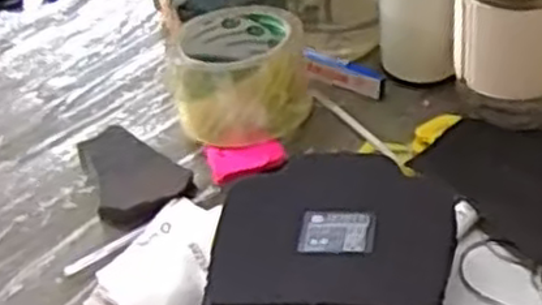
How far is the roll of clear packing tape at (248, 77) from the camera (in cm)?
64.0
